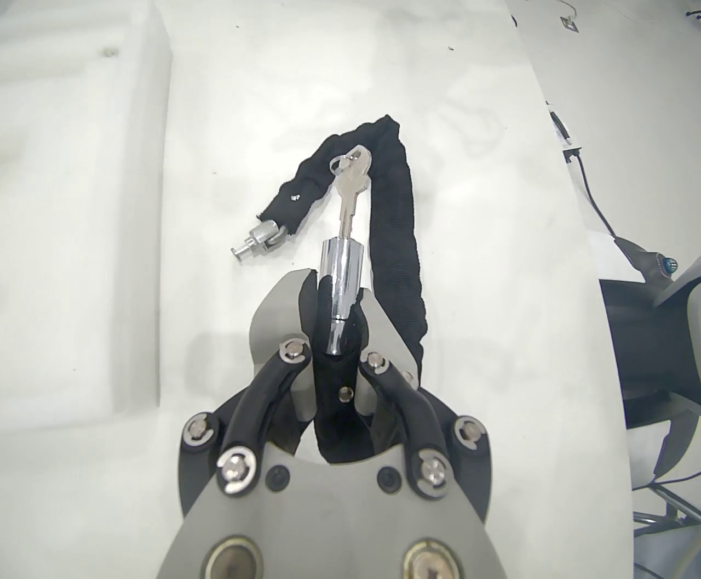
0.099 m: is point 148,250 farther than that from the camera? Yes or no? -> Yes.
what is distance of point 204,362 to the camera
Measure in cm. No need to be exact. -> 16 cm.
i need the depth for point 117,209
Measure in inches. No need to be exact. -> 5 in.
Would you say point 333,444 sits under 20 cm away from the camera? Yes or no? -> Yes.
